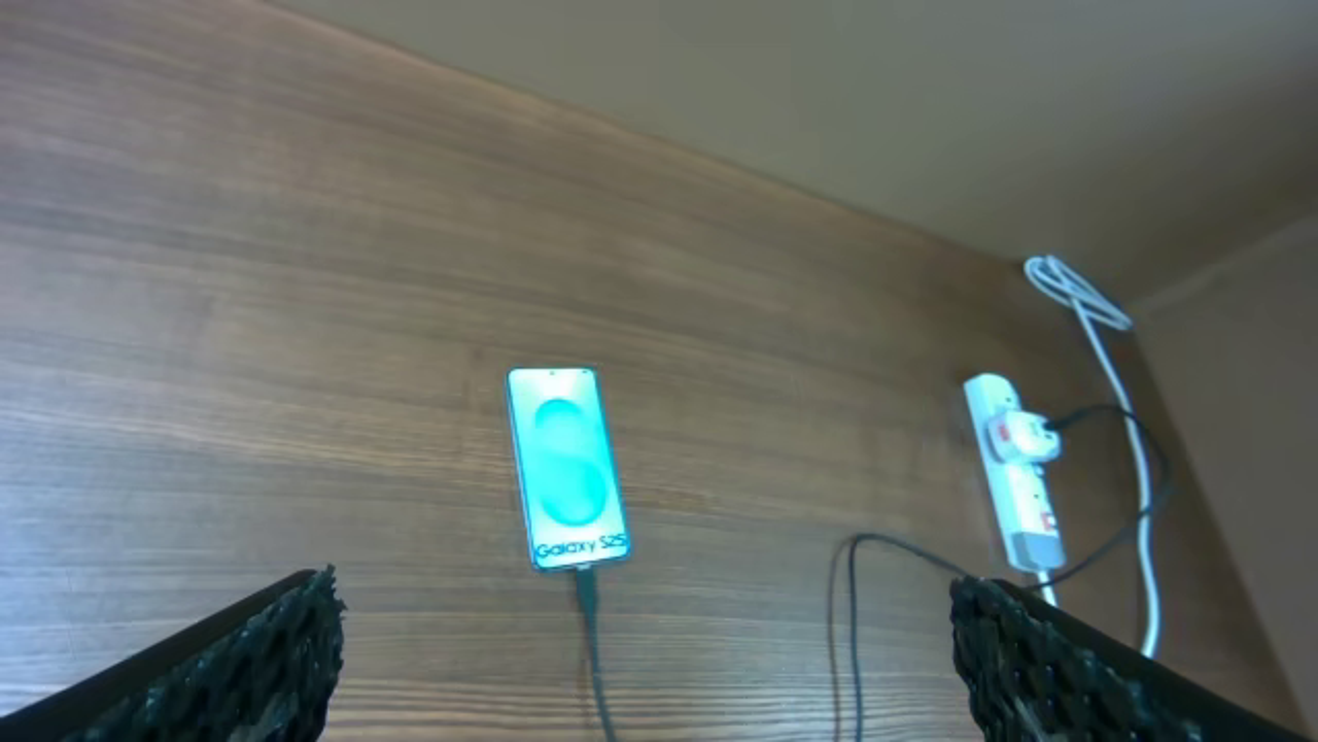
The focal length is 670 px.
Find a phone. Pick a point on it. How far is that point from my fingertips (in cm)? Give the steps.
Where the fingertips would meet: pixel (654, 609), depth ≈ 9.5 cm
Phone: pixel (573, 512), depth ≈ 45.4 cm
Ahead = object depth − fingertip depth = 45.4 − 9.5 = 35.9 cm
Right of the fingertips ≈ -5.8 cm
Down from the fingertips ≈ 6.0 cm
Total distance = √(ahead² + right² + down²) = √(35.9² + (-5.8)² + 6.0²) = 36.9 cm
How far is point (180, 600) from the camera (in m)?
0.34
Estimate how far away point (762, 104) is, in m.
0.65
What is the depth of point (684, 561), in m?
0.48
